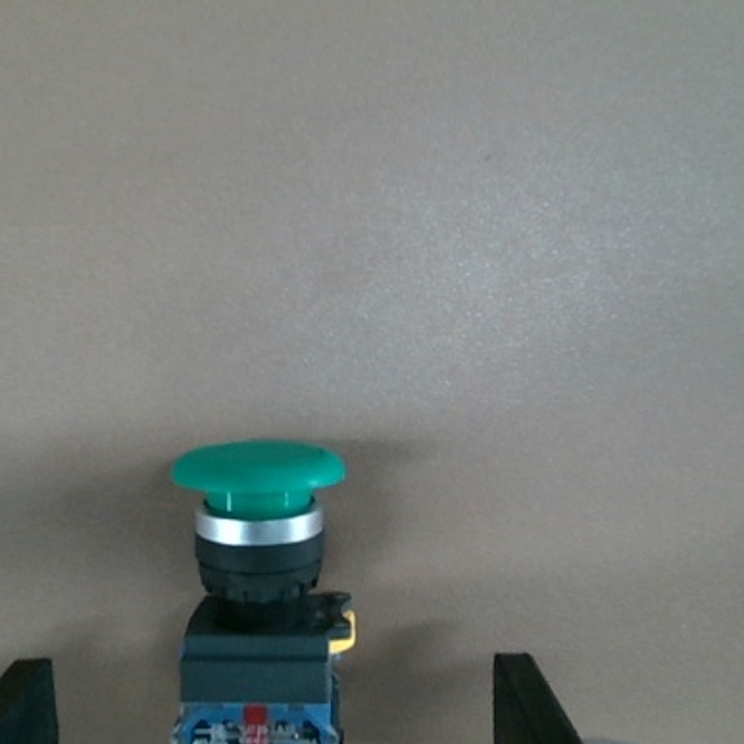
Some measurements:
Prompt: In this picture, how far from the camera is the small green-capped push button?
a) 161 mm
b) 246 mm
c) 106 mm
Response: a

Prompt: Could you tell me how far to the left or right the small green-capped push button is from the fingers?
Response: 4 mm left

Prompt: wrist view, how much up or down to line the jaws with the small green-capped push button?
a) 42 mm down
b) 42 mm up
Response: b

